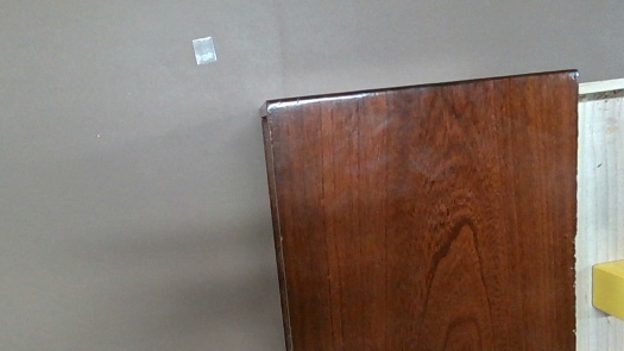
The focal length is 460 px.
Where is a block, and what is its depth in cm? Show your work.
Pixel: (618, 290)
Endpoints: (616, 261), (616, 317)
Size in the image = 317 - 261 = 56 px
Real size ≈ 5.9 cm
Distance = focal length · real size / size in the image = 460 · 5.9 / 56 = 48.5 cm
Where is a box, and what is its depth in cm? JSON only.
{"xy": [427, 268], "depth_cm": 39.2}
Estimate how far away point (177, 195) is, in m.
0.578
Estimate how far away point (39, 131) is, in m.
0.557
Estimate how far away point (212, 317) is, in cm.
60.6
